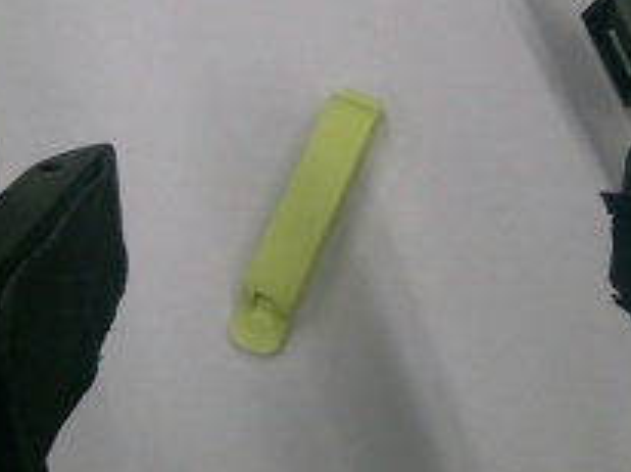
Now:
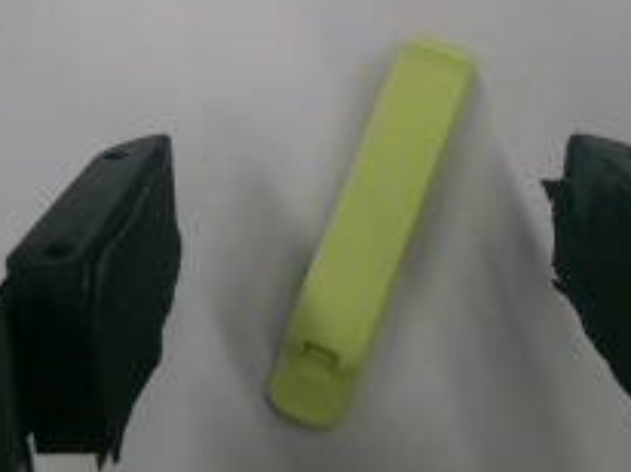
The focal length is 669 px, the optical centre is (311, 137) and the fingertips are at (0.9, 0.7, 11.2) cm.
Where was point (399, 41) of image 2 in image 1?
[332, 92]
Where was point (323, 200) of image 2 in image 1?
[269, 204]
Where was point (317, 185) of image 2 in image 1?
[266, 192]
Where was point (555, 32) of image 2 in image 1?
[443, 92]
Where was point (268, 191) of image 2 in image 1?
[228, 198]
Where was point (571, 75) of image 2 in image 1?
[452, 123]
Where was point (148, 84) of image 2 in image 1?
[151, 115]
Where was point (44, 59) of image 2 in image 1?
[82, 93]
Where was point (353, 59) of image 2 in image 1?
[299, 104]
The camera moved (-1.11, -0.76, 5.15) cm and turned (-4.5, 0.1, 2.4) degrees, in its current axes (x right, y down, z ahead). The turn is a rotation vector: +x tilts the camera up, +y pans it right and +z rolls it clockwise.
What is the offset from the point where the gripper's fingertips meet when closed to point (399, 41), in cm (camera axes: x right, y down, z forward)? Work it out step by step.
In image 1: (332, 92)
Lens distortion: small
With the camera's turn undone = (332, 92) rotated by (4.5, -0.1, -2.4) degrees = (328, 38)
Parallax in x = 328 - 399 = -71 px
Pixels from centre = 328 - 311 = 17 px
Depth = (focal length * move right - pixels from centre * move ahead) / parallax = (669 * (-1.11) - 17 * 5.15) / (-71) = (-742.59 - 87.55) / (-71) = -830.14 / (-71) = 11.7 cm
Right of the camera = (x - centre x) * depth / focal length = (399 - 311) * 11.7 / 669 = 1.5 cm
Down from the camera = (y - centre y) * depth / focal length = (41 - 137) * 11.7 / 669 = -1.7 cm
Offset = (right, down, depth) - fingertips = (1.5, -1.7, 11.7) - (0.9, 0.7, 11.2) = (0.6, -2.4, 0.5) cm
Would the fingertips close on that exact spot? no
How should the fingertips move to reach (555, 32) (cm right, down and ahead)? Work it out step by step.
In image 1: (443, 92)
Lens distortion: small
With the camera's turn undone = (443, 92) rotated by (4.5, -0.1, -2.4) degrees = (440, 33)
Parallax in x = 440 - 555 = -115 px
Pixels from centre = 440 - 311 = 129 px
Depth = (focal length * move right - pixels from centre * move ahead) / parallax = (669 * (-1.11) - 129 * 5.15) / (-115) = (-742.59 - 664.35) / (-115) = -1406.94 / (-115) = 12.2 cm
Right of the camera = (x - centre x) * depth / focal length = (555 - 311) * 12.2 / 669 = 4.4 cm
Down from the camera = (y - centre y) * depth / focal length = (32 - 137) * 12.2 / 669 = -1.9 cm
Offset = (right, down, depth) - fingertips = (4.4, -1.9, 12.2) - (0.9, 0.7, 11.2) = (3.5, -2.6, 1.0) cm
Would the fingertips close on that exact spot? no
